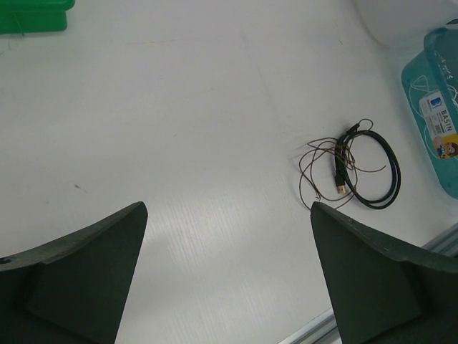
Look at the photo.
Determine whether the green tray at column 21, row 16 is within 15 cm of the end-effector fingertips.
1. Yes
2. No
2

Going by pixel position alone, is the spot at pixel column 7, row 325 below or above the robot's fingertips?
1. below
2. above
1

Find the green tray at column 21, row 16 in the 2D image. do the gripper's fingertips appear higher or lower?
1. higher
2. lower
2

